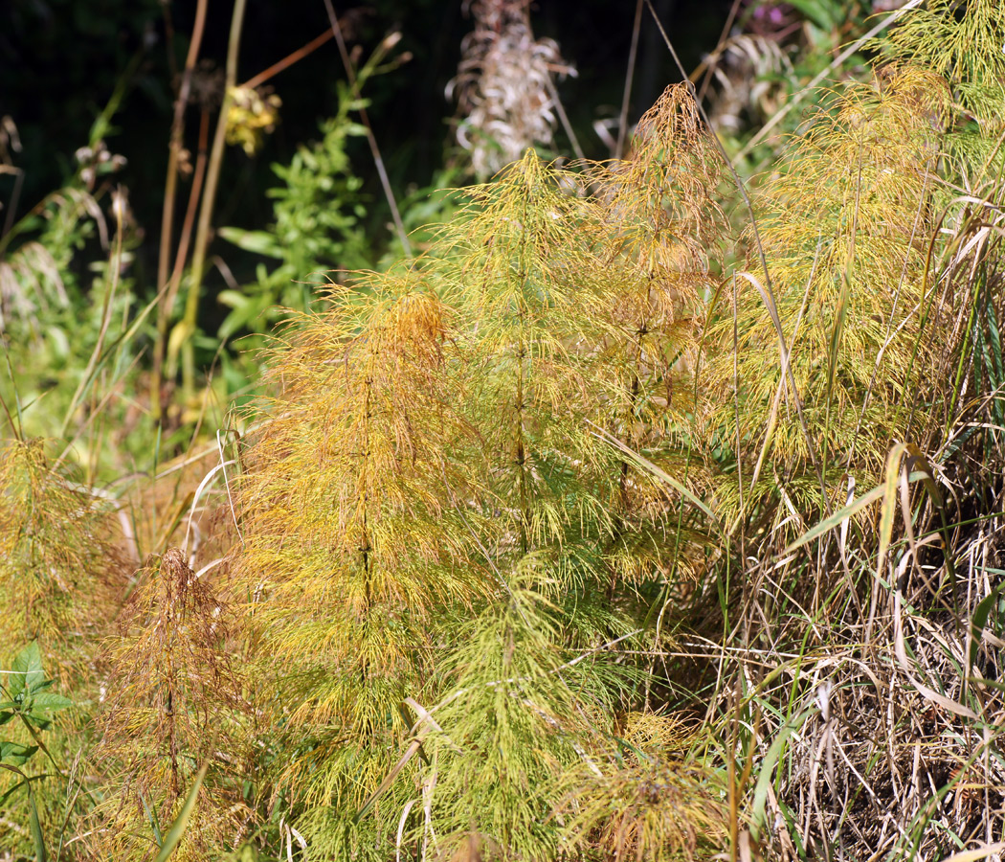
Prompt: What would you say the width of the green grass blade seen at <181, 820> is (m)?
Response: 0.008 meters.

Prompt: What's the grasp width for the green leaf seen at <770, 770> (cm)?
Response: 1.0 centimeters.

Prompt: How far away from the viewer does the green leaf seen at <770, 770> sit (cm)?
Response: 98.6 centimeters.

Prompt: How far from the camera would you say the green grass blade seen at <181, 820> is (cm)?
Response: 90.3 centimeters.

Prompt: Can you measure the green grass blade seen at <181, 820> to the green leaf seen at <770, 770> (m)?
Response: 0.402 meters.

